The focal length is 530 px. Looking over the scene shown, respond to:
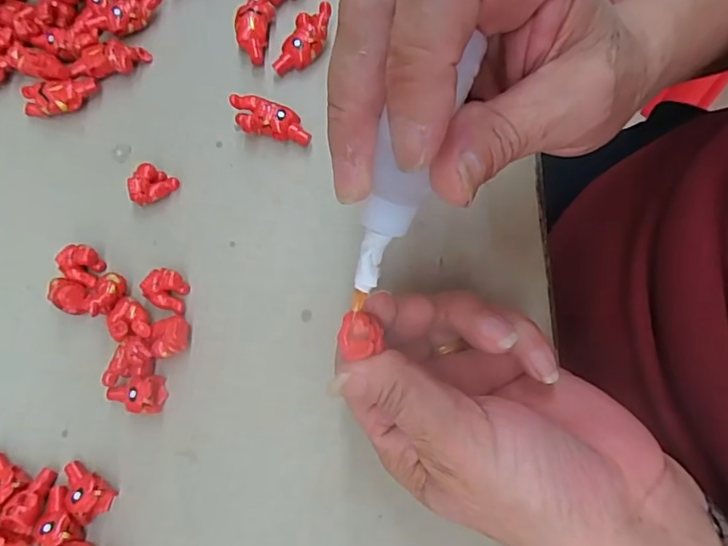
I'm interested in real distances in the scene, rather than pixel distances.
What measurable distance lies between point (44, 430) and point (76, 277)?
73mm

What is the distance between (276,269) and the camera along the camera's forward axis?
261 mm

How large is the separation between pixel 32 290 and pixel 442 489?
22.1 centimetres

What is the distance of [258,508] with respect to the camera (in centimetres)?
23.4

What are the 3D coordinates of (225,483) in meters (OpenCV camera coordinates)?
(-0.062, 0.094, 0.238)

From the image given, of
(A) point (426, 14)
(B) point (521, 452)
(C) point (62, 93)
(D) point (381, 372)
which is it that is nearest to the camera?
(A) point (426, 14)

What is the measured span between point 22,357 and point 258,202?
13.7 centimetres

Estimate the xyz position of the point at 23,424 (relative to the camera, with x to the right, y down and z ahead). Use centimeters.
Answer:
(-16.0, 7.1, 25.2)

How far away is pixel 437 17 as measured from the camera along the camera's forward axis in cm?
12.2

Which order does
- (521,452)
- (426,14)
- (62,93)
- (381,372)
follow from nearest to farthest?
(426,14) < (521,452) < (381,372) < (62,93)

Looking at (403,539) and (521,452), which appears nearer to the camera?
(521,452)

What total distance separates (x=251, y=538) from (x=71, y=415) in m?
0.102

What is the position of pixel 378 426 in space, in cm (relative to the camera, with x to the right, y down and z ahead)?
(0.5, 5.9, 20.5)

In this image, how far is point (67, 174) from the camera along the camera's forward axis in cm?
28.3

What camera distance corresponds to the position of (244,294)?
25.9 centimetres

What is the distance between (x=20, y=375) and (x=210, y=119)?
15.8 centimetres

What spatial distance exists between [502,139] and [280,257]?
141mm

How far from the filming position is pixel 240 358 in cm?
25.0

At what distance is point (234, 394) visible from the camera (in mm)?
246

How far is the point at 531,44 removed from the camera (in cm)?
15.2

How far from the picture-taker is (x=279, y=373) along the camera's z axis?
0.247 meters

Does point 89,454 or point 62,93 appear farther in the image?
point 62,93

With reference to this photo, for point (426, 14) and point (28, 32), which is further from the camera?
point (28, 32)
